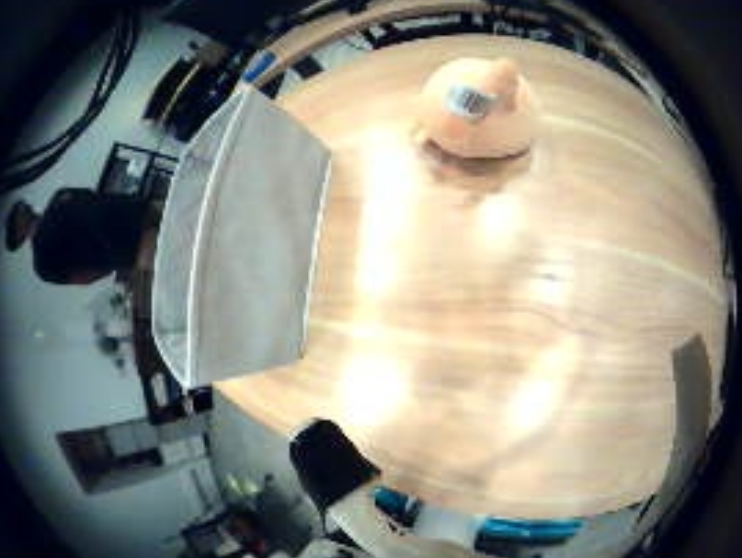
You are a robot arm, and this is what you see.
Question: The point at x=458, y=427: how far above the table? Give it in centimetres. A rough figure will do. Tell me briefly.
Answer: It's 0 centimeters up.

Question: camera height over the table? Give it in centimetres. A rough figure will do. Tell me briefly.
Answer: The camera is at 22 centimeters.

